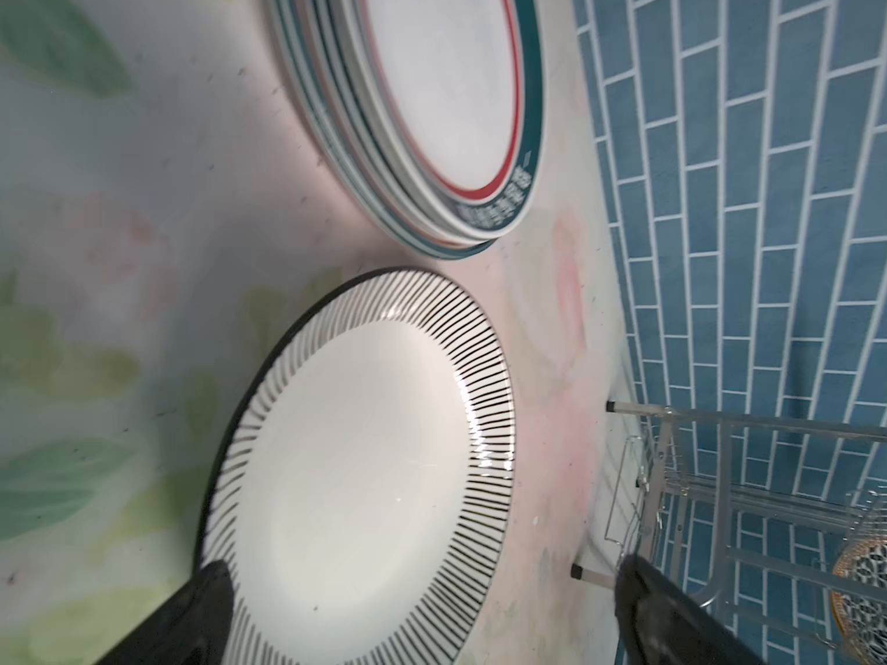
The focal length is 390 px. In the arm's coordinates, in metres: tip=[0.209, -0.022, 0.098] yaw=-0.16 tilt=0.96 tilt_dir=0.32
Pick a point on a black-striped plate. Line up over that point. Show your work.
Black-striped plate: pixel (361, 468)
Going straight down, the gripper lands at: (237, 466)
Gap right in the picture ≈ 0.065 m
Gap up in the picture ≈ -0.022 m
Picture right, in the arm's axes = (cos(yaw), sin(yaw)) = (cos(-0.16), sin(-0.16)) = (0.987, -0.159)
Picture up, in the arm's axes = (-sin(yaw), cos(yaw)) = (0.159, 0.987)
Move = gap right * picture right + gap up * picture up = 0.065 * (0.987, -0.159) + (-0.022) * (0.159, 0.987) = (0.061, -0.032) m
Goal = tip + move = (0.209, -0.022) + (0.061, -0.032) = (0.270, -0.054) m
Length of the move = sqrt(0.061^2 + (-0.032)^2) = 0.069 m
Already lined up (within 0.02 m)? 0.069 >= 0.02, so no
